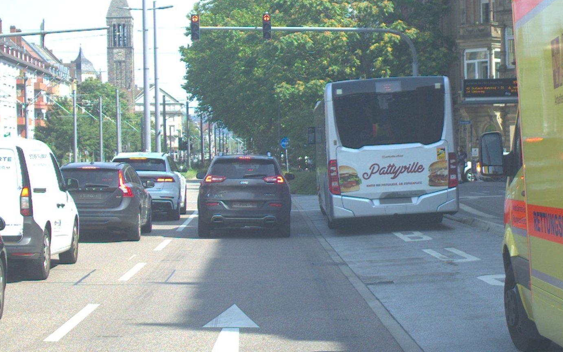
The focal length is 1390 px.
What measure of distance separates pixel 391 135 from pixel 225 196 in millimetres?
3409

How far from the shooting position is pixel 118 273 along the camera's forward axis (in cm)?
1863

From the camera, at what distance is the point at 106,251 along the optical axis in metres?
22.7

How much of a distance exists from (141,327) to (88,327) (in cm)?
48

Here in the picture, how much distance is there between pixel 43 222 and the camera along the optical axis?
55.7 ft

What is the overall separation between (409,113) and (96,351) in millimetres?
16530

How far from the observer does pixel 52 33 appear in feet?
144

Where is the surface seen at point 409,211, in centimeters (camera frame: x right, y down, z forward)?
(246, 69, 2695)

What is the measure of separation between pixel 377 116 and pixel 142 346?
52.6 feet

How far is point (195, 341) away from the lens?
11.7 meters

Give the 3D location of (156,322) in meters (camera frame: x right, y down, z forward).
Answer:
(-1.18, 1.37, 13.13)

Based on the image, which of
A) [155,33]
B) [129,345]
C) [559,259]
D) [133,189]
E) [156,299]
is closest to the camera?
[559,259]

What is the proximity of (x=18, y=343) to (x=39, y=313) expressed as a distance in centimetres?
228

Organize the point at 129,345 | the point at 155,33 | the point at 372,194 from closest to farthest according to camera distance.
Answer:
the point at 129,345
the point at 372,194
the point at 155,33

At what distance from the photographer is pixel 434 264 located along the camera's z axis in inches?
769

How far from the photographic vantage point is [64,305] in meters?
14.5

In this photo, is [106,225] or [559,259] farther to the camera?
[106,225]

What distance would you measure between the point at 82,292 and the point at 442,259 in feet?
19.9

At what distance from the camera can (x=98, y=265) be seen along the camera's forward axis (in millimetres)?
20090

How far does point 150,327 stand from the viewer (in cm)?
1272

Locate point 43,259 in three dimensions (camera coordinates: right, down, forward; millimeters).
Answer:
(-2930, 1024, 17114)

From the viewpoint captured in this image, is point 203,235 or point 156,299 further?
point 203,235
